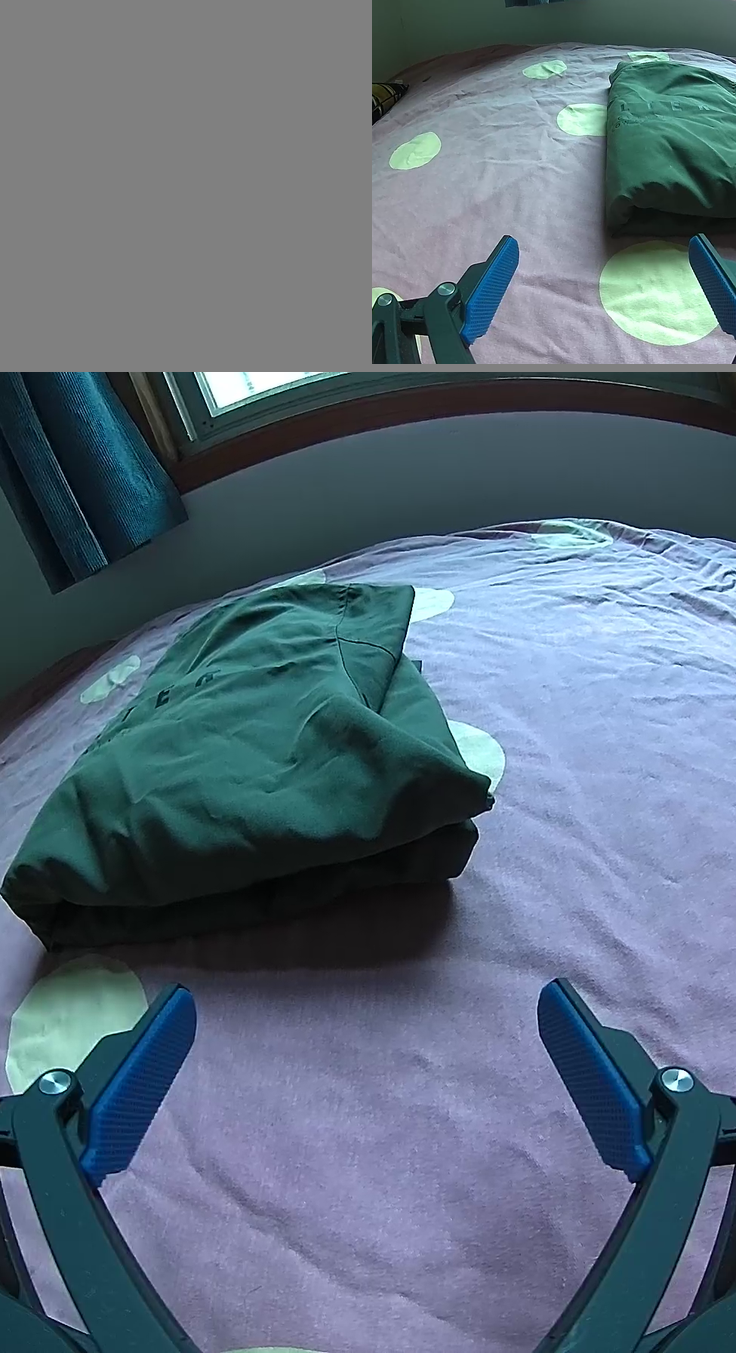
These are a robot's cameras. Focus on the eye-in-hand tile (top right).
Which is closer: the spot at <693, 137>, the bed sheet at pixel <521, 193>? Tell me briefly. Closer: the spot at <693, 137>
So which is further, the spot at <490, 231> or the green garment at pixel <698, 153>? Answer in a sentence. The spot at <490, 231> is deeper.
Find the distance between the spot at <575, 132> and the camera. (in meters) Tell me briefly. Somewhere near 0.354 m.
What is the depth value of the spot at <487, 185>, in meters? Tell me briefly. 0.296 m.
